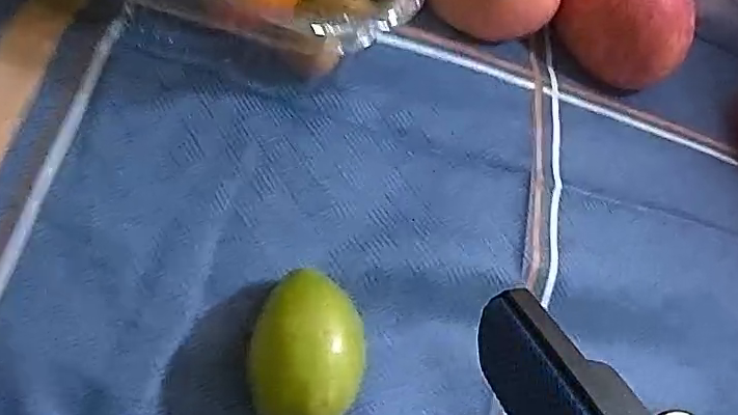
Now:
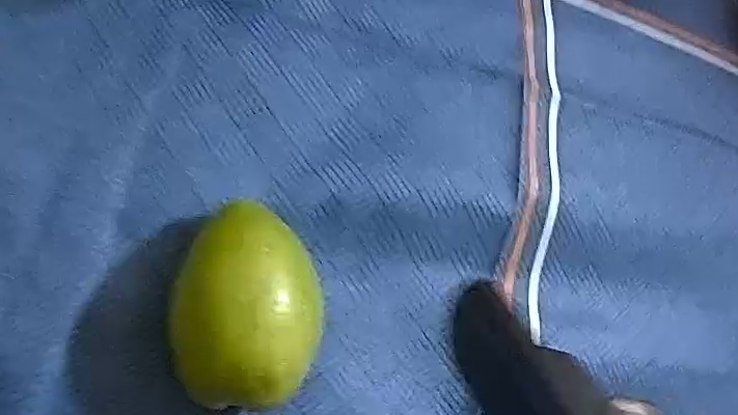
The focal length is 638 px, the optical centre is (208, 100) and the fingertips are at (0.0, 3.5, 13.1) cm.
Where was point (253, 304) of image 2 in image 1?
[314, 346]
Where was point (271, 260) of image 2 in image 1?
[328, 312]
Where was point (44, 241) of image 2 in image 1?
[145, 297]
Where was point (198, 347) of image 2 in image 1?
[269, 379]
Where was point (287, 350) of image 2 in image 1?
[338, 382]
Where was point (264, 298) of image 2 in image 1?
[322, 341]
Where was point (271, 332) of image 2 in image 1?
[327, 368]
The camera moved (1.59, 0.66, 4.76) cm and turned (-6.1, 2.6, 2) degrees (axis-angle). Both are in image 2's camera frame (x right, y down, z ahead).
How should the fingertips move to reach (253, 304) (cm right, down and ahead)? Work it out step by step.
Match in image 1: (314, 346)
Lens distortion: too large to triangulate
Depth by eye ≈ 13.8 cm
Right of the camera ≈ 1.0 cm
Down from the camera ≈ 4.6 cm
From the fingertips = (right, down, depth) − fingertips = (1.0, 4.6, 13.8) − (0.0, 3.5, 13.1) = (1.0, 1.1, 0.7) cm
Is that point where the fingertips would close? maybe
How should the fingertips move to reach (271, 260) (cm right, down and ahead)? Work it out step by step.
Match in image 1: (328, 312)
Lens distortion: too large to triangulate
Depth by eye ≈ 14.4 cm
Right of the camera = (x − centre x) × depth ÷ focal length = (271 − 208) × 14.4 ÷ 638 = 1.4 cm
Down from the camera = (y − centre y) × depth ÷ focal length = (260 − 100) × 14.4 ÷ 638 = 3.6 cm
From the fingertips = (right, down, depth) − fingertips = (1.4, 3.6, 14.4) − (0.0, 3.5, 13.1) = (1.4, 0.1, 1.3) cm
Is that point where the fingertips would close? maybe
